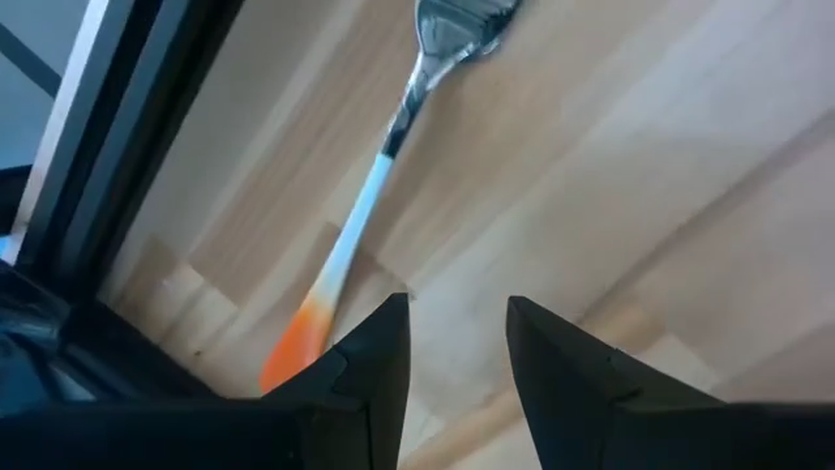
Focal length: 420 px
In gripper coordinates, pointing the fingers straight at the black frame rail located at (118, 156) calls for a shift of 10.4 cm to the left and 3.5 cm up.
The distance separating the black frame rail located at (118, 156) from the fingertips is 11.5 cm.
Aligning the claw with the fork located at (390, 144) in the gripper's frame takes 1.9 cm to the left and 4.0 cm up.
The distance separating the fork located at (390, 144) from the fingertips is 5.1 cm.
